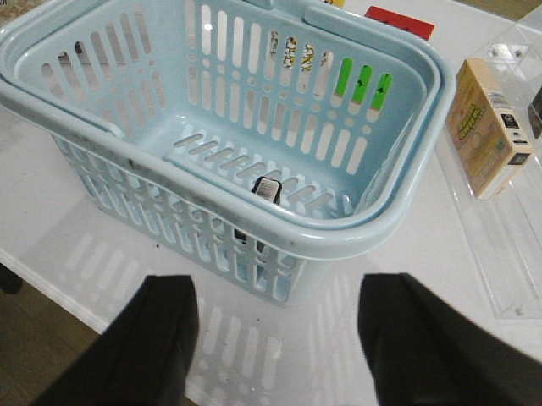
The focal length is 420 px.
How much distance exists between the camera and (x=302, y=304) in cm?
39.7

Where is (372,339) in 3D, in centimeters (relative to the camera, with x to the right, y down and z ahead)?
(2.5, 3.5, 10.0)

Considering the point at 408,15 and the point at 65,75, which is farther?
the point at 408,15

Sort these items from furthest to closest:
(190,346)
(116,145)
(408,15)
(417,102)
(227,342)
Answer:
(408,15)
(227,342)
(417,102)
(116,145)
(190,346)

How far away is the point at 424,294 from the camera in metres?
0.096

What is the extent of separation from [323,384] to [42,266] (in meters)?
0.282

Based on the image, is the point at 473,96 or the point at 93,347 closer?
the point at 93,347

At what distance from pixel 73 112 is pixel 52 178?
0.748ft

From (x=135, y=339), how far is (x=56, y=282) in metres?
0.356

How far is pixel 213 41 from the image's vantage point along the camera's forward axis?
1.405ft

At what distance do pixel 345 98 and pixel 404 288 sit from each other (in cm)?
32.1

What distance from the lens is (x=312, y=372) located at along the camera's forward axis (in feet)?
1.192

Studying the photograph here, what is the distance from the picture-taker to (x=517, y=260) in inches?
17.65

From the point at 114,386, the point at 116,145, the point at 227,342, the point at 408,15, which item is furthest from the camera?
the point at 408,15

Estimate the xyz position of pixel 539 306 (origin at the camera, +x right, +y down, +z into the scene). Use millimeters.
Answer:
(270, 113, 419)

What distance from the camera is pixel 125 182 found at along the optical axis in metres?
0.332

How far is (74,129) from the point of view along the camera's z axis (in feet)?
0.852

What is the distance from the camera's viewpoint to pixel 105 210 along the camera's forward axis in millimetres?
427

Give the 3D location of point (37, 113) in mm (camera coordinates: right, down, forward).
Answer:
(-147, -51, 269)

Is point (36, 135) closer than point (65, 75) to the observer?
No

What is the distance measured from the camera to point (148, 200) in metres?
0.338

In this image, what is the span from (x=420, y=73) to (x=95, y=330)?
35.4 cm

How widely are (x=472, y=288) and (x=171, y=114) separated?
38.9cm
